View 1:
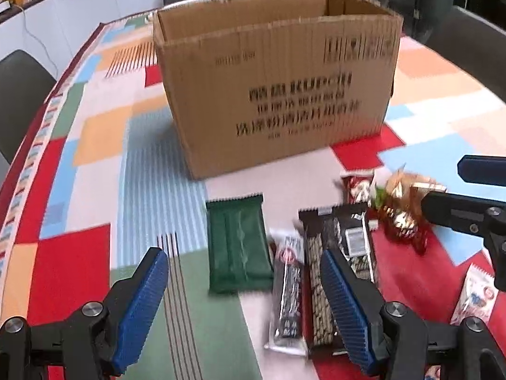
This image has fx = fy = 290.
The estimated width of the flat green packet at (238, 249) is 5.0 centimeters.
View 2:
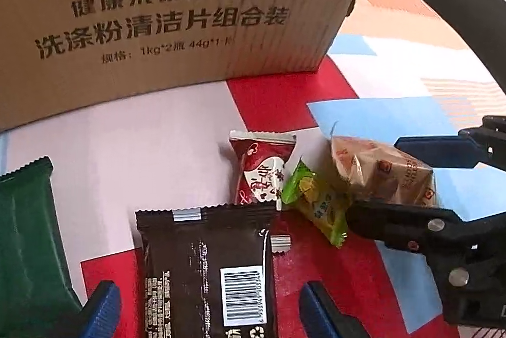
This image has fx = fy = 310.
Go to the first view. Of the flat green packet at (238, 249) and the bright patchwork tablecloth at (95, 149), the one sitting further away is the bright patchwork tablecloth.
